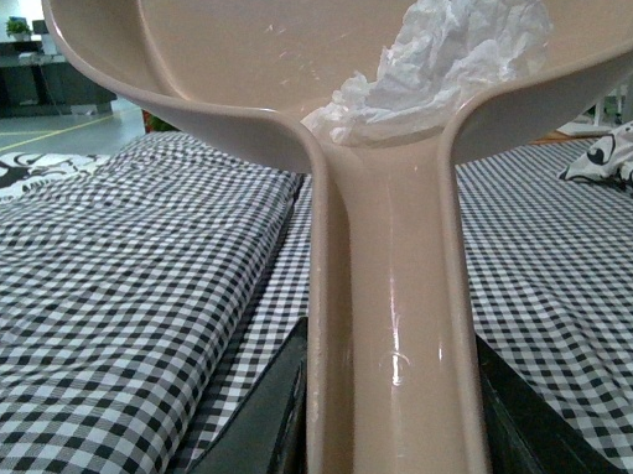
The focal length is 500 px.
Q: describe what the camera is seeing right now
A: A smooth scoop-like object with a handle fills the near view, with something crumpled and thin lying in its wide part. Behind it is a surface covered in checkered fabric, with patterned cloth at both sides. An indoor floor with a yellow line and a plant are visible in the background.
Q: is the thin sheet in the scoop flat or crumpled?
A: crumpled up
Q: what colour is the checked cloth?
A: The checked cloth is black and white.
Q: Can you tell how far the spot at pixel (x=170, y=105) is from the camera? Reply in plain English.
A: Approximately 106 mm.
